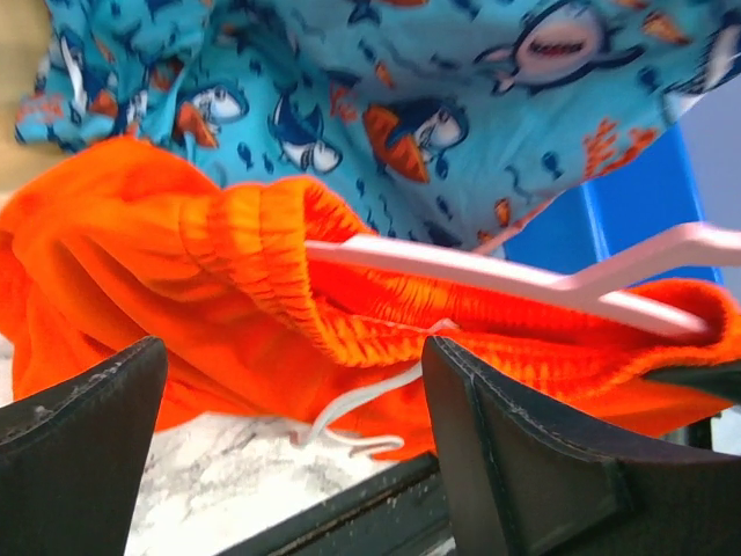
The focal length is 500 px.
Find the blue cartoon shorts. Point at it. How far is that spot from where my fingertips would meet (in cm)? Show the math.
Where the fingertips would meet: at (296, 347), depth ≈ 14.9 cm
Blue cartoon shorts: at (454, 107), depth ≈ 30.4 cm
Forward = object depth − fingertip depth = 30.4 − 14.9 = 15.5 cm
Right of the fingertips ≈ 8.8 cm
Down from the fingertips ≈ -12.6 cm
Total distance = √(forward² + right² + down²) = √(15.5² + 8.8² + (-12.6)²) = 21.8 cm
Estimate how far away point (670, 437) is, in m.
0.48
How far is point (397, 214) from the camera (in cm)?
36.2
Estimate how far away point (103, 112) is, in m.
0.34
